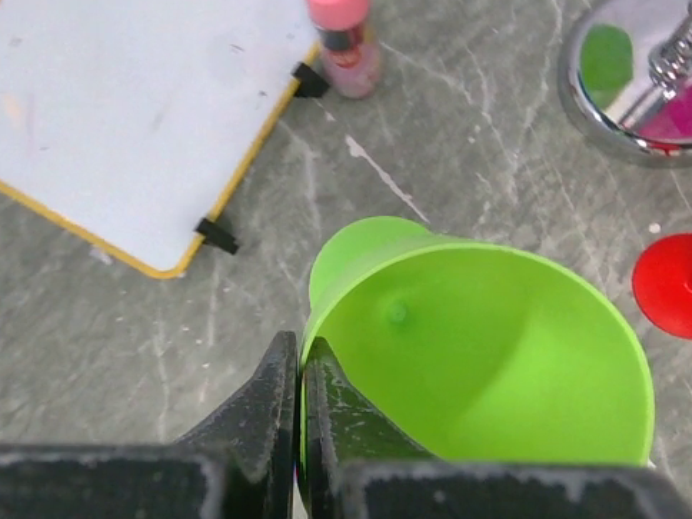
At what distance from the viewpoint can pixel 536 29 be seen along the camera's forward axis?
0.463m

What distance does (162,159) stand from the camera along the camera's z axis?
1.384 ft

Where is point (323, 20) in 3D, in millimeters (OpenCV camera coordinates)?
(-15, -158, 373)

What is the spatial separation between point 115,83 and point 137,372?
0.738 feet

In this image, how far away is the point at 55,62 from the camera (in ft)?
1.282

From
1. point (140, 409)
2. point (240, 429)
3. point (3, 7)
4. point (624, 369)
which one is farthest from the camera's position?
point (140, 409)

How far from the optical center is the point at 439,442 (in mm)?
168

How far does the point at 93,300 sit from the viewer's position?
463 mm

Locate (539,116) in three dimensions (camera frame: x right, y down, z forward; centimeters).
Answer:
(14.9, -11.0, 44.5)

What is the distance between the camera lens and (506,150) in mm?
442

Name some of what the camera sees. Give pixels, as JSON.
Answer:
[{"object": "green glass", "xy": [482, 345]}]

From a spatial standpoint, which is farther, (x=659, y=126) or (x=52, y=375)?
(x=52, y=375)

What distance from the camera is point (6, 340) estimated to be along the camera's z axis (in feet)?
1.530

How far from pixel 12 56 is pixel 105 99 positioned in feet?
0.219

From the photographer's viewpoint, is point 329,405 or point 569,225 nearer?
point 329,405

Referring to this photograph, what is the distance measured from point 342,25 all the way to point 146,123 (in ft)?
0.532

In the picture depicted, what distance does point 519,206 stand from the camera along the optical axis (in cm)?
43.0

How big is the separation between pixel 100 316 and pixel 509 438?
39.0cm
